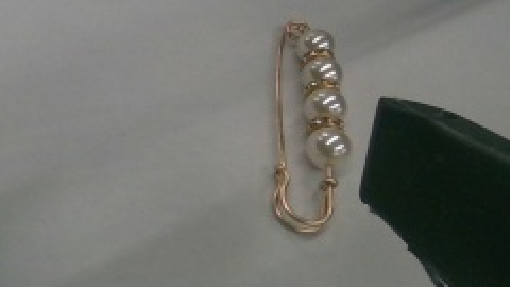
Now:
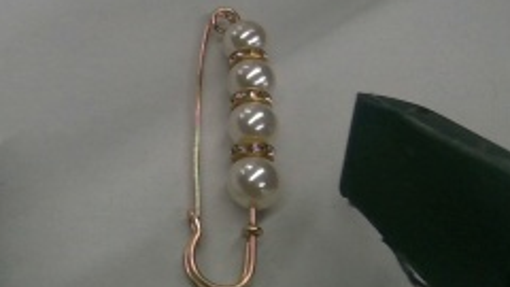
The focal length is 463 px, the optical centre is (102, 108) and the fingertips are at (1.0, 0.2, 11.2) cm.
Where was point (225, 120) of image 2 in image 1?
[301, 103]
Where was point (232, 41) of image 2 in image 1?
[306, 45]
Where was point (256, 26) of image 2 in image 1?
[326, 34]
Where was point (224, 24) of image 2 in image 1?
[296, 33]
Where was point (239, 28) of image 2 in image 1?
[311, 35]
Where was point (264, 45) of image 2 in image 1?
[332, 49]
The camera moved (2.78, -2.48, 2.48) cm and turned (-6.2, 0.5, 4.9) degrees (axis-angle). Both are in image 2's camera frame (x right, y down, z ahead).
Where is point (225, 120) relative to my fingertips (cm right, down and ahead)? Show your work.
Same point in image 1: (301, 103)
Lens distortion: small
Without the rotation = (301, 103) rotated by (6.2, -0.5, -4.9) degrees = (295, 36)
Shift in y = 36 − 120 = -84 px
Pixels from centre = 36 − 108 = -72 px
Depth = (focal length × move down − pixels from centre × move ahead) / shift = (463 × (-2.48) − (-72) × 2.48) / (-84) = (-1148.24 − (-178.56)) / (-84) = -969.68 / (-84) = 11.5 cm
Right of the camera = (x − centre x) × depth / focal length = (225 − 102) × 11.5 / 463 = 3.1 cm
Down from the camera = (y − centre y) × depth / focal length = (120 − 108) × 11.5 / 463 = 0.3 cm
Offset = (right, down, depth) − fingertips = (3.1, 0.3, 11.5) − (1.0, 0.2, 11.2) = (2.1, 0.1, 0.3) cm
Between the fingers? maybe
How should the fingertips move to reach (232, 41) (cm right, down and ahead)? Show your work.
Same point in image 1: (306, 45)
Lens distortion: small
Without the rotation = (306, 45) rotated by (6.2, -0.5, -4.9) degrees = (297, -24)
Shift in x = 297 − 232 = 65 px
Pixels from centre = 297 − 102 = 195 px
Depth = (focal length × move right − pixels from centre × move ahead) / shift = (463 × 2.78 − 195 × 2.48) / 65 = (1287.14 − 483.6) / 65 = 803.54 / 65 = 12.4 cm
Right of the camera = (x − centre x) × depth / focal length = (232 − 102) × 12.4 / 463 = 3.5 cm
Down from the camera = (y − centre y) × depth / focal length = (41 − 108) × 12.4 / 463 = -1.8 cm
Offset = (right, down, depth) − fingertips = (3.5, -1.8, 12.4) − (1.0, 0.2, 11.2) = (2.5, -2.0, 1.2) cm
Between the fingers? no
